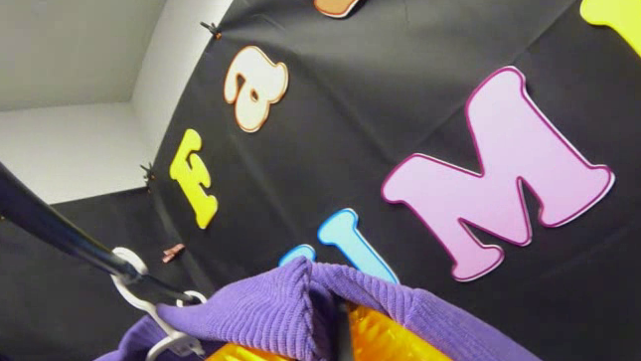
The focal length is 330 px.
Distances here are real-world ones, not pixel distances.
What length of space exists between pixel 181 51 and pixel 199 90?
98.4 cm

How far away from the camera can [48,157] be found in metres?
1.494

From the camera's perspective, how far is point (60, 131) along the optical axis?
1.649 metres

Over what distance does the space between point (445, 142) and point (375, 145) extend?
13.7cm

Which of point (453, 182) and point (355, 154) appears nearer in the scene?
point (453, 182)

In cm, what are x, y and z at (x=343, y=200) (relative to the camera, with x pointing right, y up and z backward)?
(4.6, -4.7, -64.5)

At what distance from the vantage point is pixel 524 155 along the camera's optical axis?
413 millimetres

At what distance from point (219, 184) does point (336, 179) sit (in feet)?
1.407

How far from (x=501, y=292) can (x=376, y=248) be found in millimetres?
265

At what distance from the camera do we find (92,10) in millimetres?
1353

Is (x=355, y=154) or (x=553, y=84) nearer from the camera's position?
(x=553, y=84)

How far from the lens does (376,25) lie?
543mm

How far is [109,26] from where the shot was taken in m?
1.559

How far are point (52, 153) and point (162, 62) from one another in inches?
41.38

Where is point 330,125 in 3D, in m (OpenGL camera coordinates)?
(0.021, 0.126, -0.642)

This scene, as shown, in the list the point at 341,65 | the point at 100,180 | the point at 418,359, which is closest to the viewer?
the point at 418,359

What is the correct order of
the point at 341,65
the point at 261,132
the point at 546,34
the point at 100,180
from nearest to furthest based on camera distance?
the point at 546,34 → the point at 341,65 → the point at 261,132 → the point at 100,180

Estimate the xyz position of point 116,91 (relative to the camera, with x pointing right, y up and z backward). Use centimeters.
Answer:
(-163.5, 75.3, -206.4)

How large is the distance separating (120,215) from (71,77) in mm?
1471

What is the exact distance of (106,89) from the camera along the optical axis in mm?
1970

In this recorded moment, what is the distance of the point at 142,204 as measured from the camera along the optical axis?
3.956 feet

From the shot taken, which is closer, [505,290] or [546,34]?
[546,34]

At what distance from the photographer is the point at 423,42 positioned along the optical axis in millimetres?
493
